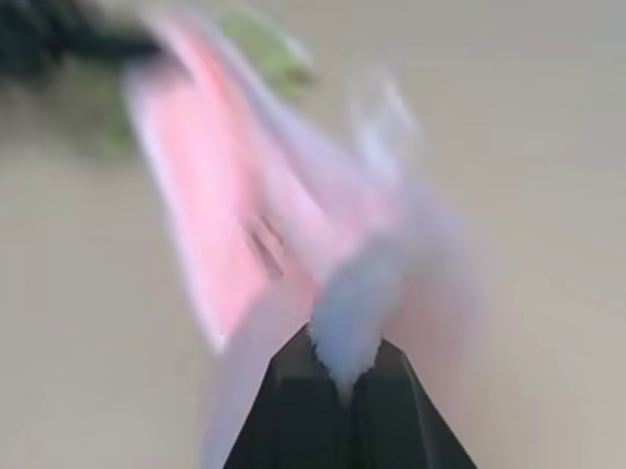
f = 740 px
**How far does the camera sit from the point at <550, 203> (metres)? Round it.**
Looks like 0.47 metres.

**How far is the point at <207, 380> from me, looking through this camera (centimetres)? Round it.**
43 centimetres from the camera.

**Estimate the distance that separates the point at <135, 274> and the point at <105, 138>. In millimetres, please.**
My estimate is 154 millimetres.

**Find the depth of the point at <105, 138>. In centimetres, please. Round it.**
I'd say 60 centimetres.

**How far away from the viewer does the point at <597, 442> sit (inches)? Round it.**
The point at <597, 442> sits about 15 inches away.

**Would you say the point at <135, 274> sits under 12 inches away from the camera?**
No

